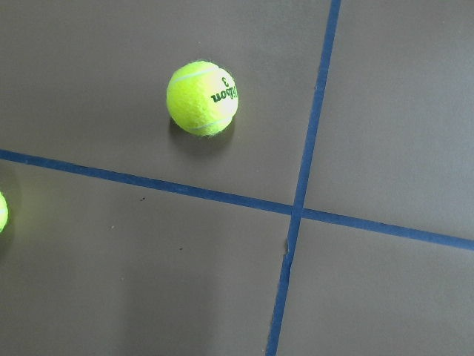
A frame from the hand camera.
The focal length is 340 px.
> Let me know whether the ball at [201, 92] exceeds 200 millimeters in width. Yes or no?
no
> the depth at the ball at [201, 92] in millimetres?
298 millimeters
